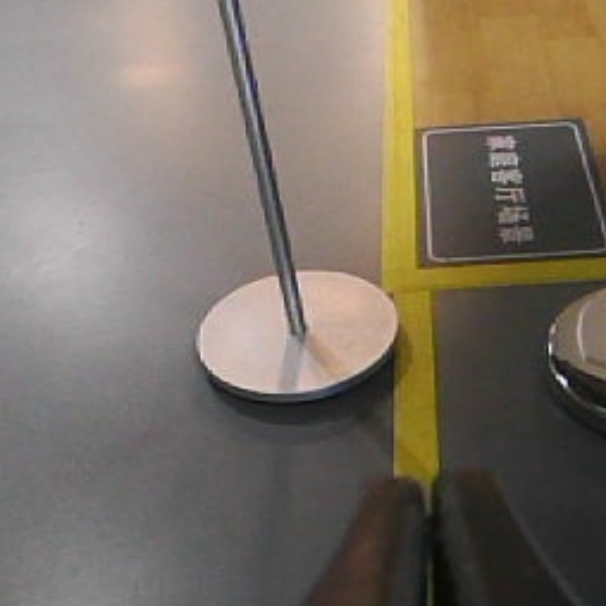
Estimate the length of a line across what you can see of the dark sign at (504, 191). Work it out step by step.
Real size ~ 28.6 cm
Opposite edges: (424, 197), (600, 186)
Size in pixels = sqrt((600 - 424)**2 + (197 - 186)**2) = 176 px
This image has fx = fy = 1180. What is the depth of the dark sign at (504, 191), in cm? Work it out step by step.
Depth = focal length * real size / size in pixels = 1180 * 28.6 / 176 = 191.8 cm
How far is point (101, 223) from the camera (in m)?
1.933
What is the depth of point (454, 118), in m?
2.152
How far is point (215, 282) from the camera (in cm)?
176.2
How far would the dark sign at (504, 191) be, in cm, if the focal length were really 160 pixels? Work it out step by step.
Depth = focal length * real size / size in pixels = 160 * 28.6 / 176 = 26.0 cm
